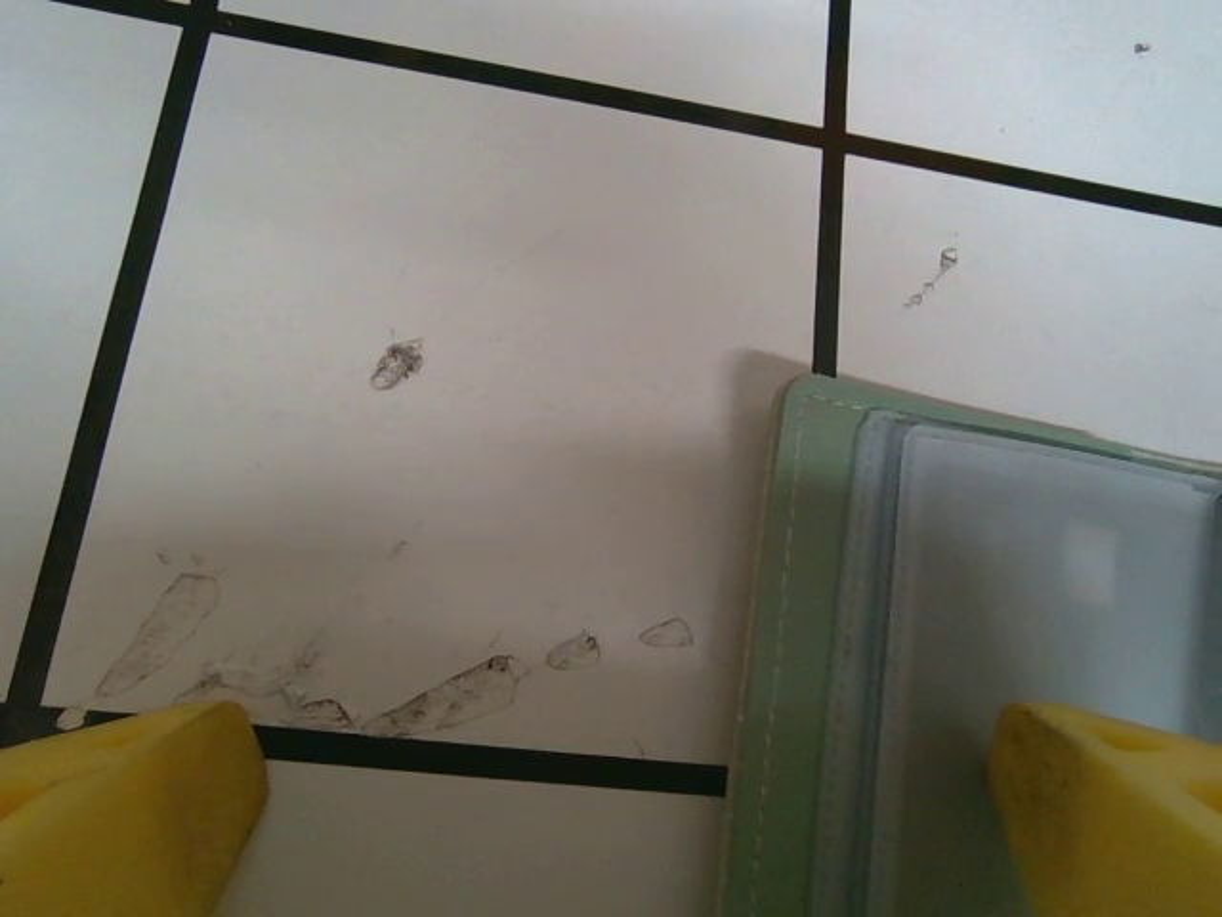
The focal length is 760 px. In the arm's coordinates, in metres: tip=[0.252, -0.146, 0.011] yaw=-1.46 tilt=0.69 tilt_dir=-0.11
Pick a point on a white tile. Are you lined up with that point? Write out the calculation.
White tile: at (382, 365)
Spot straight below the gripper: (609, 730)
Offset right in the picture ≈ -0.032 m
Offset up in the picture ≈ 0.049 m
Picture right, in the arm's axes = (cos(yaw), sin(yaw)) = (cos(-1.46), sin(-1.46)) = (0.111, -0.994)
Picture up, in the arm's axes = (-sin(yaw), cos(yaw)) = (0.994, 0.111)
Move = offset right · picture right + offset up · picture up = -0.032 · (0.111, -0.994) + 0.049 · (0.994, 0.111) = (0.045, 0.037) m
New position = tip + move = (0.252, -0.146) + (0.045, 0.037) = (0.297, -0.109) m
Distance to move = √(0.045² + 0.037²) = 0.058 m
Lined up (within 0.02 m)? 0.058 ≥ 0.02, so no
